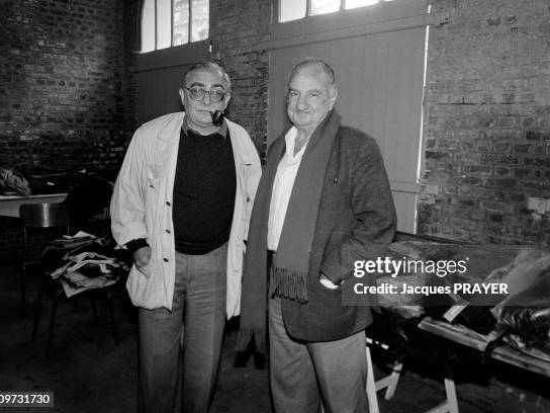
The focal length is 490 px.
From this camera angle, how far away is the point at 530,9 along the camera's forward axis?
313 cm

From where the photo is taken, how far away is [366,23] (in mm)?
4046

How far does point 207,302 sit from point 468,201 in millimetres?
2152

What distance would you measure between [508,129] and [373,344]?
1.89 m

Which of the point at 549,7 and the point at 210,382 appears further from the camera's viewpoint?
the point at 549,7

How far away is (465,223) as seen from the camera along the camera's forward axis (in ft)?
11.7

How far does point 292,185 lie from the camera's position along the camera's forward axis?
6.49 feet

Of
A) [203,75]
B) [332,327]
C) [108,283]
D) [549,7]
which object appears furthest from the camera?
[108,283]

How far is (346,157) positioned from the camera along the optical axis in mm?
1890

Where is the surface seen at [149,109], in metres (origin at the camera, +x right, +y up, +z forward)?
(-1.75, 1.34, 6.84)

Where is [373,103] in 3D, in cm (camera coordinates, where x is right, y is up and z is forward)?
(82, 85, 406)

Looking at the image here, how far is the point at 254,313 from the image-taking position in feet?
7.13

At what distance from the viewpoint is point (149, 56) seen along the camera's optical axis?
6.69 m

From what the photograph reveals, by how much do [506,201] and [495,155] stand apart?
1.08 ft

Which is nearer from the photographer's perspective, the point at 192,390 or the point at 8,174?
the point at 192,390

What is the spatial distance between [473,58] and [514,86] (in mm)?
365

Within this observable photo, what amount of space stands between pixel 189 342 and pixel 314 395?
26.6 inches

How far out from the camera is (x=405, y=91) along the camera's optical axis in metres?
3.83

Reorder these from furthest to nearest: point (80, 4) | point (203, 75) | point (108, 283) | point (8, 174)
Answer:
1. point (80, 4)
2. point (8, 174)
3. point (108, 283)
4. point (203, 75)

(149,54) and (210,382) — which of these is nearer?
(210,382)

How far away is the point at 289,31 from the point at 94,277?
2.89 m

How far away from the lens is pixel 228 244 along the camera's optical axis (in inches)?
93.8

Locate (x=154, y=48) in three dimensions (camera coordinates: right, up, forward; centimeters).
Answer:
(-165, 216, 673)
